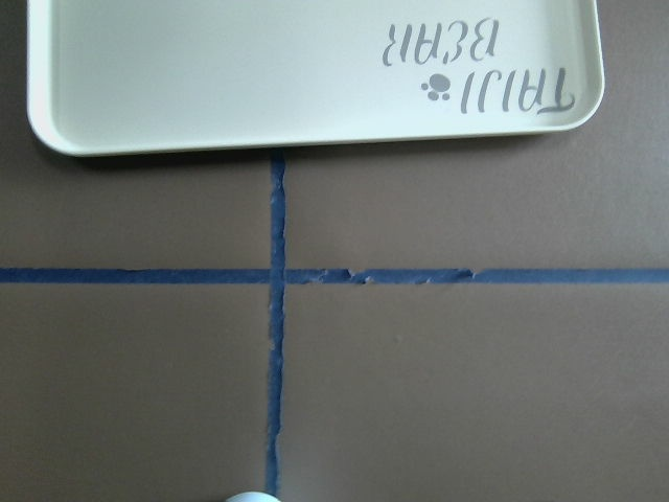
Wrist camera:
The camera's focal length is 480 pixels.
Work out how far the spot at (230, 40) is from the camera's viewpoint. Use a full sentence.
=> The spot at (230, 40) lies at roughly 33.1 centimeters from the camera.
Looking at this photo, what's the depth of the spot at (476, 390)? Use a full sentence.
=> The distance between the lens and the spot at (476, 390) is 31.8 centimeters.
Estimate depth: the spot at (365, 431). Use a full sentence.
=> The image puts the spot at (365, 431) at a depth of 31.5 centimeters.
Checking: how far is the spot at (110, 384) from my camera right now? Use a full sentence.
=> Along the camera's viewing axis, the spot at (110, 384) is 31.4 centimeters out.
